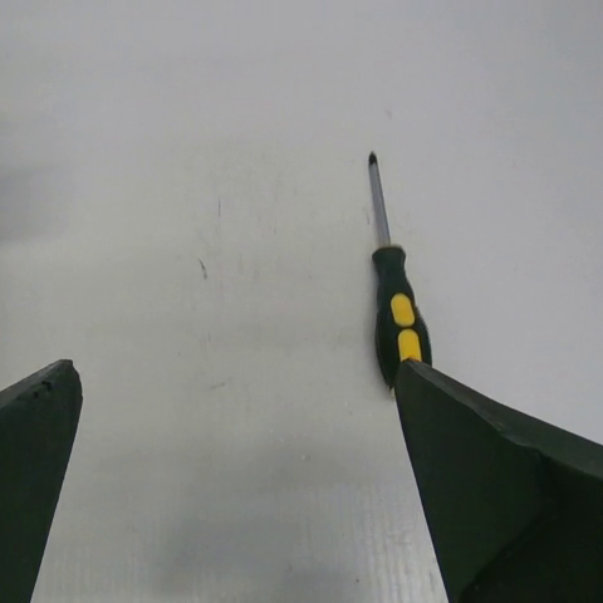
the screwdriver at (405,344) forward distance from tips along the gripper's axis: 0.069 meters
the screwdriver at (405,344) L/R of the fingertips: right
